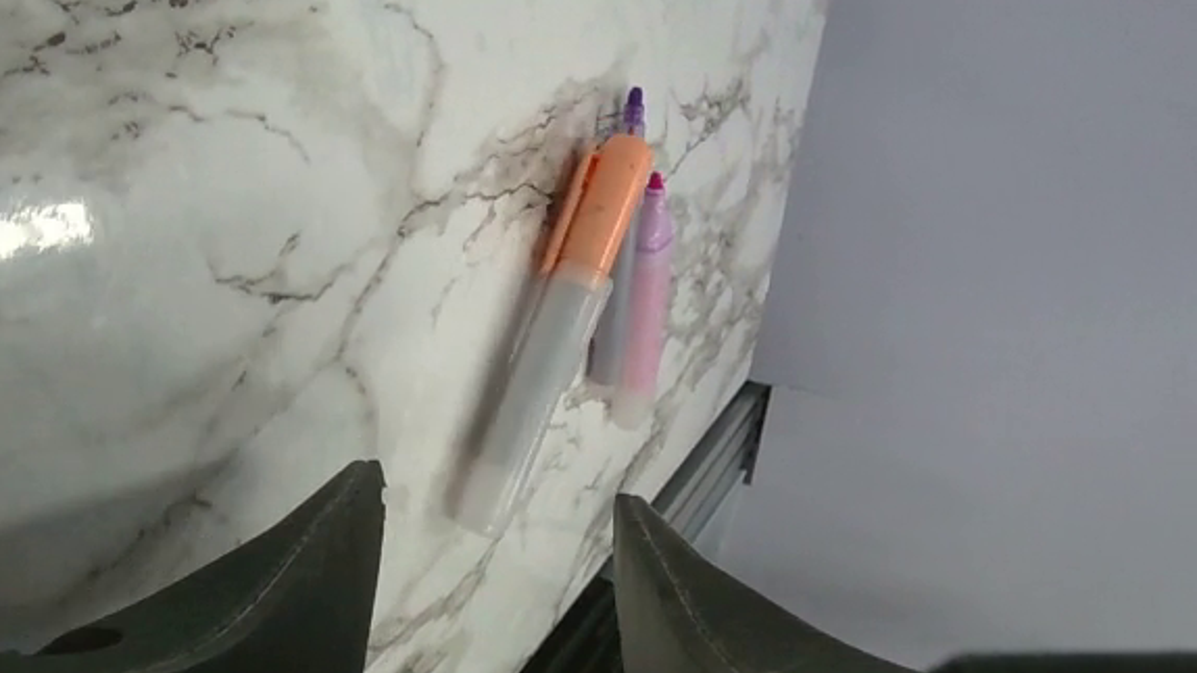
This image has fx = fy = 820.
A grasp on the orange pen cap at (x=609, y=176) requires a jaw opening of about 1.9 centimeters.
The true length of the orange pen cap at (x=609, y=176), not its pixel size, is 3.9 centimeters.
The camera sees the orange pen cap at (x=609, y=176) at a depth of 23.3 centimeters.
